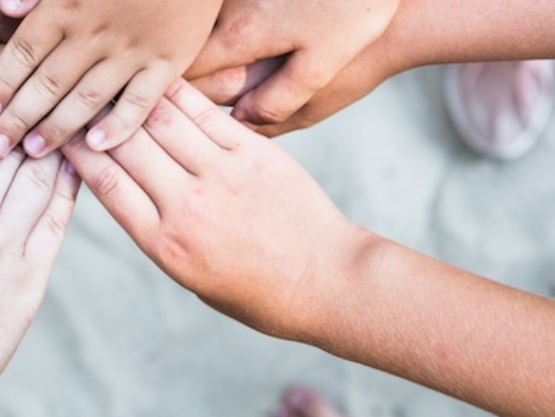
Looking at the picture, what's the actual width of the white sneaker at [501, 104]? Answer in a sentence. Answer: Measured across, the white sneaker at [501, 104] comes to 8 centimetres.
In this picture, how far from the camera is the white sneaker at [501, 104]? Answer in a sentence. Answer: By my estimate, the white sneaker at [501, 104] is 107 centimetres from the camera.
